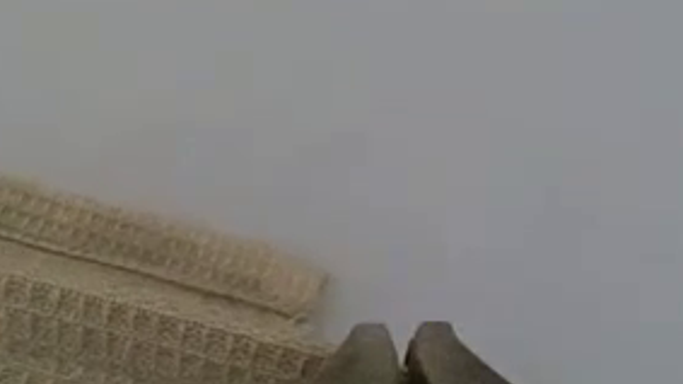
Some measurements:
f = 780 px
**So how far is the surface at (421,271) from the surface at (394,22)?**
Around 6.7 centimetres

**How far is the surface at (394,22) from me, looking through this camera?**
Around 21.0 centimetres

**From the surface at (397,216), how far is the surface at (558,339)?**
Around 5.1 centimetres

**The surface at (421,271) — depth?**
Around 19.4 centimetres

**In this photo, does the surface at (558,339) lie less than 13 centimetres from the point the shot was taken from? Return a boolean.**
False

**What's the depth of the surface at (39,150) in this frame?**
Around 18.8 centimetres

